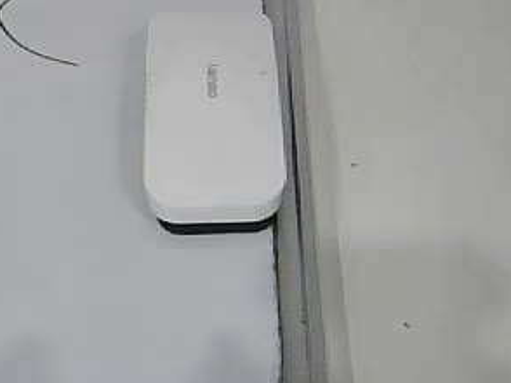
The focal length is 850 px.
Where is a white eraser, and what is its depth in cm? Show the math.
Location: (212, 154)
Edges: (145, 120), (280, 120)
Span in the image = 280 - 145 = 135 px
Physical span ≈ 6.0 cm
Depth = focal length * physical span / span in the image = 850 * 6.0 / 135 = 37.8 cm
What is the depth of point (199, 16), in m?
0.423
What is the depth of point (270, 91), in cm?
38.5
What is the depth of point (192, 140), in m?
0.370
